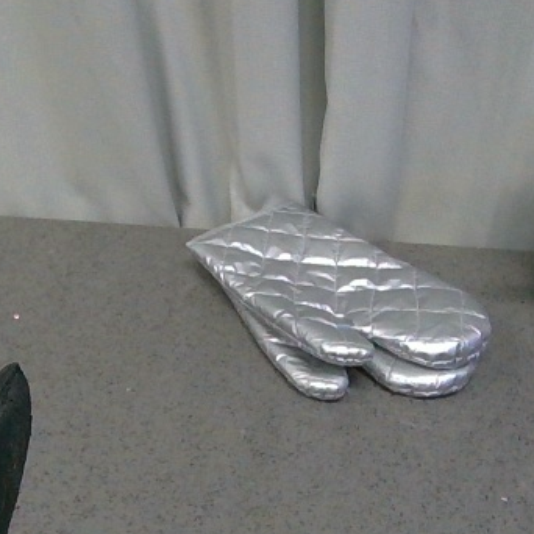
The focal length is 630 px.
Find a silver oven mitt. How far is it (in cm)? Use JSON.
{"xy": [342, 303], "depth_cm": 53.9}
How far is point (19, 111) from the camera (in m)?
0.65
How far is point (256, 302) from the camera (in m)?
0.54
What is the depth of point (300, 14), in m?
0.58
